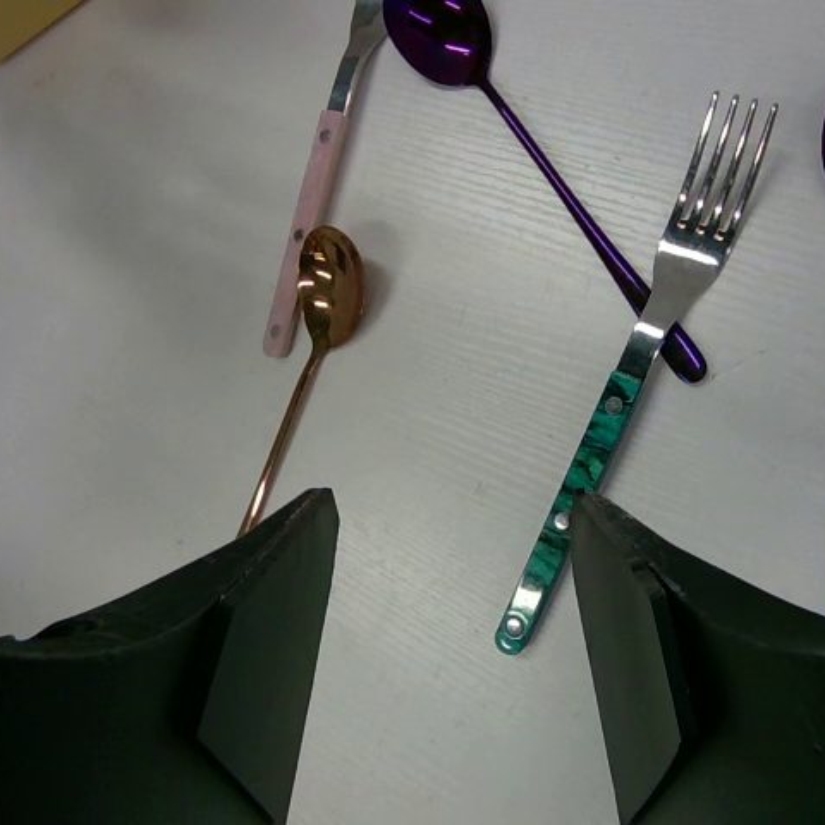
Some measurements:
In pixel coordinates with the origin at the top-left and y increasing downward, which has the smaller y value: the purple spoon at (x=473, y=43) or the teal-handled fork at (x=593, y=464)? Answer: the purple spoon
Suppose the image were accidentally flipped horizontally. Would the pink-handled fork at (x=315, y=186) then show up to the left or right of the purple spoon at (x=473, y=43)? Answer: right
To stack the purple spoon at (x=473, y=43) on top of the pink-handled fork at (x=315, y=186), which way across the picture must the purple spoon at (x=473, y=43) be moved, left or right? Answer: left
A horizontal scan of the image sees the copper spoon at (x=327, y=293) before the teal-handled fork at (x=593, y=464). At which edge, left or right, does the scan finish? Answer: right
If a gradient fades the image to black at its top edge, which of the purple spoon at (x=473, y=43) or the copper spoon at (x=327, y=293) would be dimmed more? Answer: the purple spoon
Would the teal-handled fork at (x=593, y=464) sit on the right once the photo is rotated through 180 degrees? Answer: no
